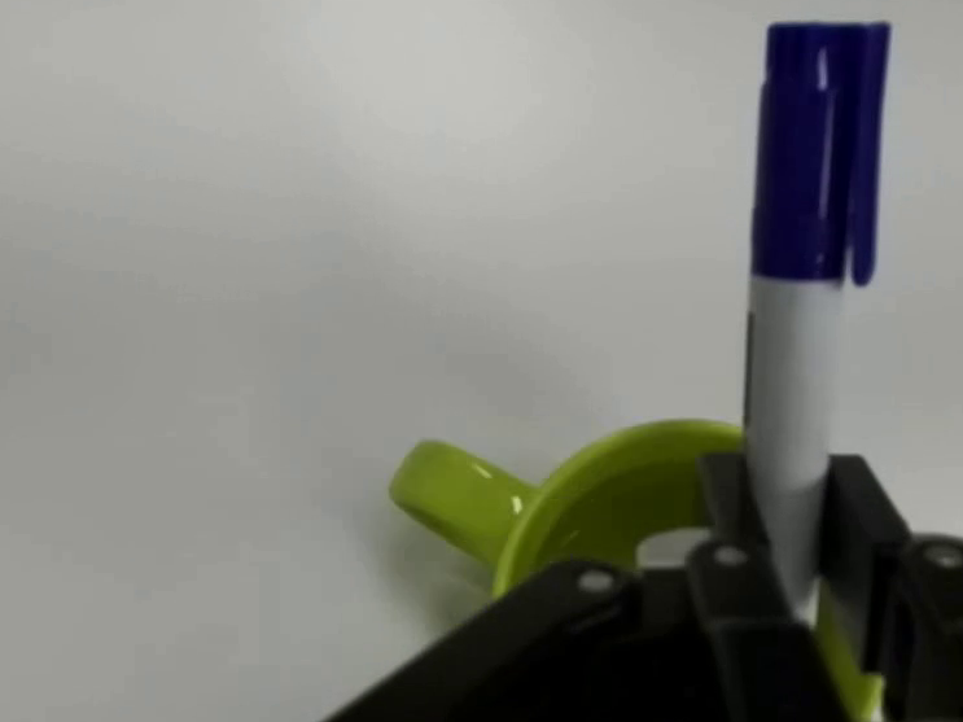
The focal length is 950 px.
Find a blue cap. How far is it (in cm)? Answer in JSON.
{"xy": [827, 57], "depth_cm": 13.6}
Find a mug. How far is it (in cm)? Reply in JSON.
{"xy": [620, 494], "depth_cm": 22.5}
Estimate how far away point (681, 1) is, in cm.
35.0
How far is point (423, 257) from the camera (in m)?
0.320
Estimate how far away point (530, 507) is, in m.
0.207
